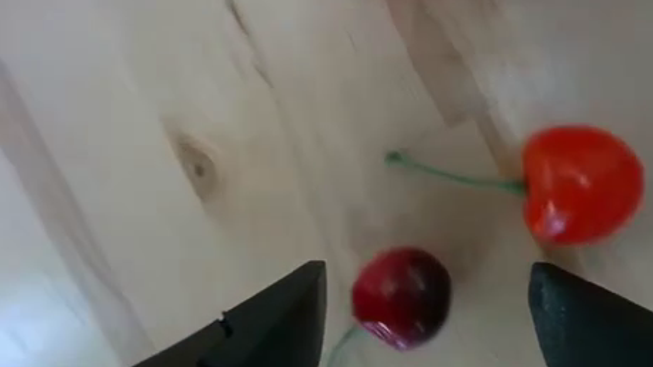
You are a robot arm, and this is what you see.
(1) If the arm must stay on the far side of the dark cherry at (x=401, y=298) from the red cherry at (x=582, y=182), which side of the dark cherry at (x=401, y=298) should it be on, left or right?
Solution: Left.
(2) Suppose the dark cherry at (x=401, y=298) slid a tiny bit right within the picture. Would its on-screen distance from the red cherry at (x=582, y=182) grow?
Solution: No.
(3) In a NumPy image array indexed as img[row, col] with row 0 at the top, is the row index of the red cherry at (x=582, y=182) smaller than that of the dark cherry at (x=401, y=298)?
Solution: Yes.
